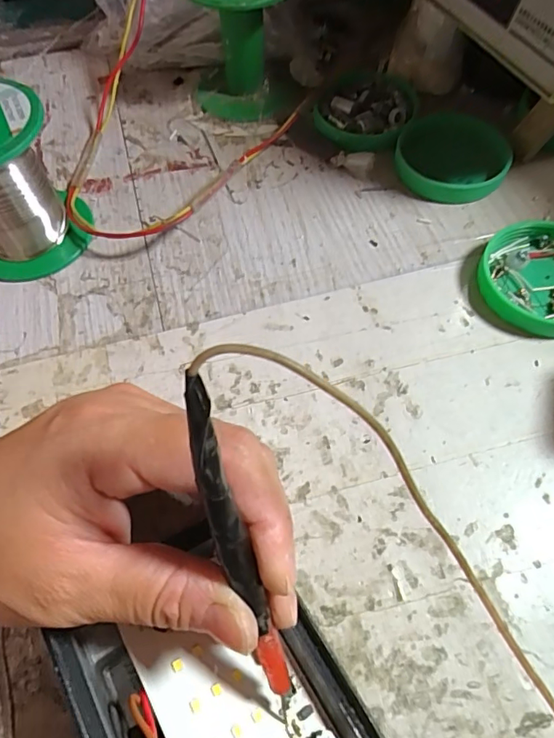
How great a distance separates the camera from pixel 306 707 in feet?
0.527

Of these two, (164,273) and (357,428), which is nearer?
(357,428)

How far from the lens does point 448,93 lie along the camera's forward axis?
0.335 meters

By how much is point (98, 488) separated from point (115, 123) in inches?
11.30

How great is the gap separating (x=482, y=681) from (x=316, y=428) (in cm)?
10.9

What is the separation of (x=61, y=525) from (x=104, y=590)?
0.021 m

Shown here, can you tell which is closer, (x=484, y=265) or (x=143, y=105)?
(x=484, y=265)

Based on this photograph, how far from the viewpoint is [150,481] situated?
132 mm

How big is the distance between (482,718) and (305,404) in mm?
129

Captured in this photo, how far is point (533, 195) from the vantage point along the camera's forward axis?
0.283m

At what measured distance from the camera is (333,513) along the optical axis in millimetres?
198

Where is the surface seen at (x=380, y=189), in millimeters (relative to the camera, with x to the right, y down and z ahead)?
(62, -108, 292)

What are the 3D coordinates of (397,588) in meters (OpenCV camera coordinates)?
(0.045, 0.083, 0.184)

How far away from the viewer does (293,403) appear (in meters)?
0.222

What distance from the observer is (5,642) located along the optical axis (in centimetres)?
17.6

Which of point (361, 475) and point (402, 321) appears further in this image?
point (402, 321)

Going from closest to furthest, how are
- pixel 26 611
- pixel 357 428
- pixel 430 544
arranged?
pixel 26 611 < pixel 430 544 < pixel 357 428

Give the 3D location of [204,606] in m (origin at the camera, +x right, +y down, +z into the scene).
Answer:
(-0.020, 0.065, 0.133)

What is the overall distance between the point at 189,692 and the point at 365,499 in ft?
0.306

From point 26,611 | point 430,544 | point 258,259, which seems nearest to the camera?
point 26,611

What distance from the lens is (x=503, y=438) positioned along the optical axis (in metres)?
0.212

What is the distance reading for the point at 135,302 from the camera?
253 mm

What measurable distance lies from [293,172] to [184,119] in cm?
9.0
